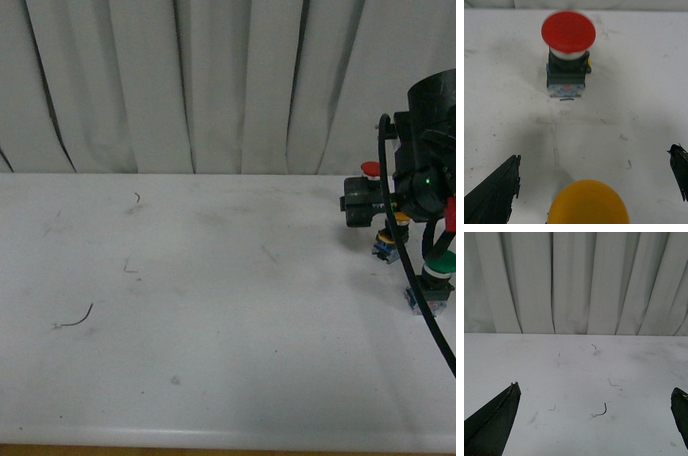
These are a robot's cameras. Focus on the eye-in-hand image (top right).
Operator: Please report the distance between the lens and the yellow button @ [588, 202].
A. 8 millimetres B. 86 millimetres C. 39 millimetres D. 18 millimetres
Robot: B
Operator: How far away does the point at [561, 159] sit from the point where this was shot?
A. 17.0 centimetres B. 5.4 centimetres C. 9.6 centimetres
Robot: A
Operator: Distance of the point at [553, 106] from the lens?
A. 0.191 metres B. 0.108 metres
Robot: A
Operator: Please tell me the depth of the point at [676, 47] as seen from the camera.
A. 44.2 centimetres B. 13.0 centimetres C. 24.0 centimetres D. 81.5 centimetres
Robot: C
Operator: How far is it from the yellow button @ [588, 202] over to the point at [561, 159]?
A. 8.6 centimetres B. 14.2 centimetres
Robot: A
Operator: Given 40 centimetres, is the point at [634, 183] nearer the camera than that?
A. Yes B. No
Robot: A
